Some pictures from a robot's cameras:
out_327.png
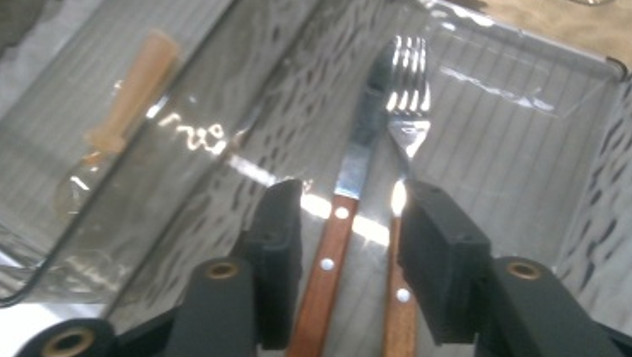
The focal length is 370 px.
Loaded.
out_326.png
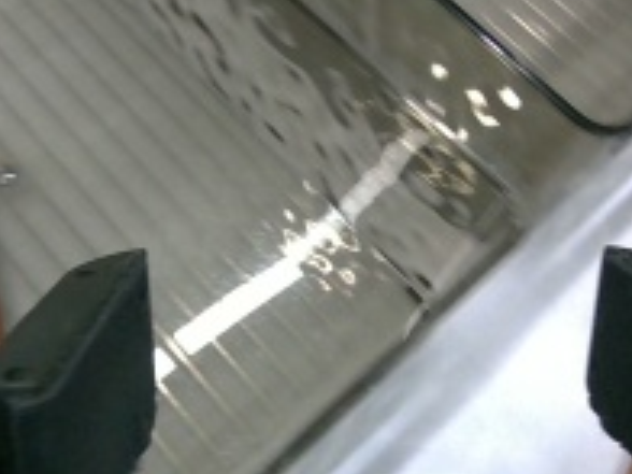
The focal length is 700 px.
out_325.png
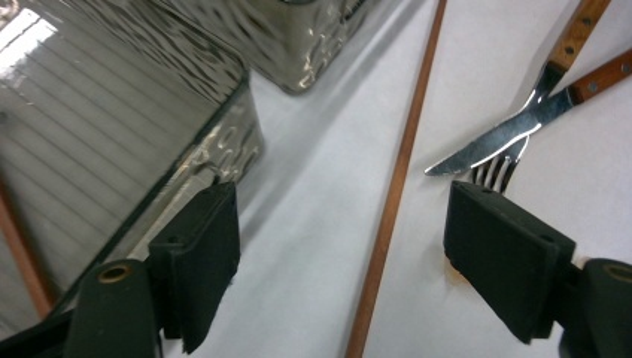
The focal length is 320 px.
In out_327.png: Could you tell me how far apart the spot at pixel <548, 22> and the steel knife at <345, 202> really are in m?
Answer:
Around 0.16m, point to point.
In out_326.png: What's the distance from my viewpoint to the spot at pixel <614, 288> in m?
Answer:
It's about 0.09m away.
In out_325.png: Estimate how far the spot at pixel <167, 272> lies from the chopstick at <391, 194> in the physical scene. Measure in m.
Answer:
My estimate is 0.14m.
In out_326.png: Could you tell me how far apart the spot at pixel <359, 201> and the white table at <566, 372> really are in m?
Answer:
0.09m or so.
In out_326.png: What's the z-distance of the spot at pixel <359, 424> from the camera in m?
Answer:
It's 0.21m away.
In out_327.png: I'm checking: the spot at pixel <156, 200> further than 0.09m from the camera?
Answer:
Yes
